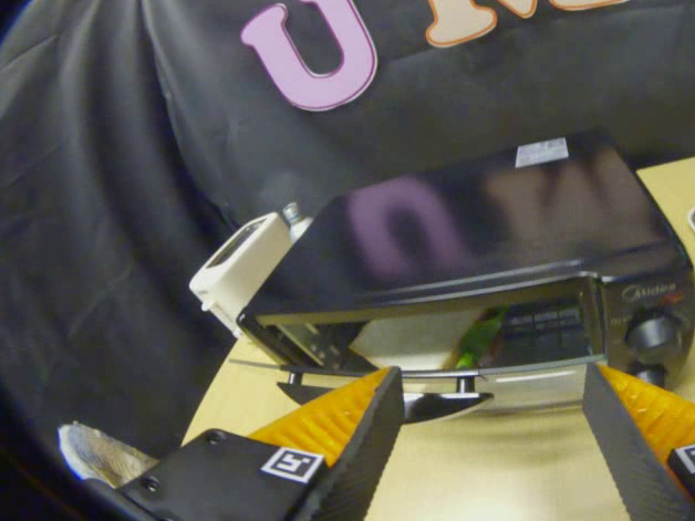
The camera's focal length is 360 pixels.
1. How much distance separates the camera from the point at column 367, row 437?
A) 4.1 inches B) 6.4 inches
A
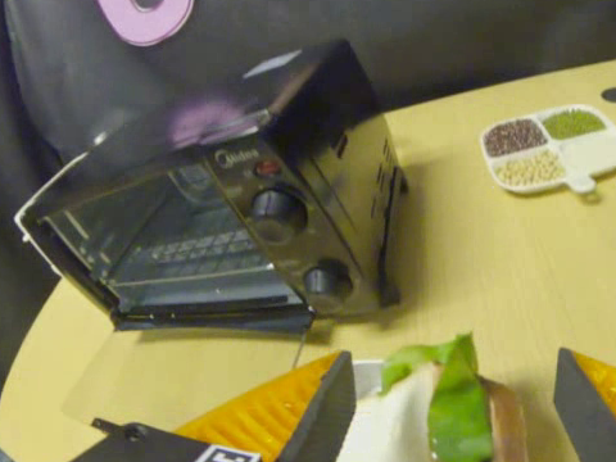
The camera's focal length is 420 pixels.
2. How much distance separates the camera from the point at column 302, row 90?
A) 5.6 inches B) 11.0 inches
B
